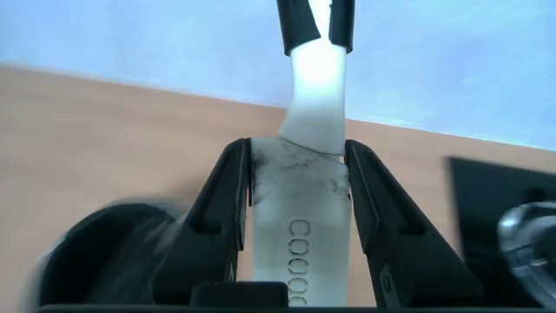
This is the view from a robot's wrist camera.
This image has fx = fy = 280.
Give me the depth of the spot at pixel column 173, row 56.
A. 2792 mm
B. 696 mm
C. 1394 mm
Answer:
B. 696 mm
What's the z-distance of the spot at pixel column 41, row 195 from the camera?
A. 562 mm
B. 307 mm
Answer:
A. 562 mm
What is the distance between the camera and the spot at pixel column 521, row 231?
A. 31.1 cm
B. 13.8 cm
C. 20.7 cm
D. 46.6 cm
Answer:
D. 46.6 cm
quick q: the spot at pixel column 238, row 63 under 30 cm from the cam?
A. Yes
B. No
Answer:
B. No
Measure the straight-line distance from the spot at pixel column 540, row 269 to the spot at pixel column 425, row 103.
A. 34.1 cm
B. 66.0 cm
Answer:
A. 34.1 cm
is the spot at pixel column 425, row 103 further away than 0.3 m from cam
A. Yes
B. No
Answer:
A. Yes
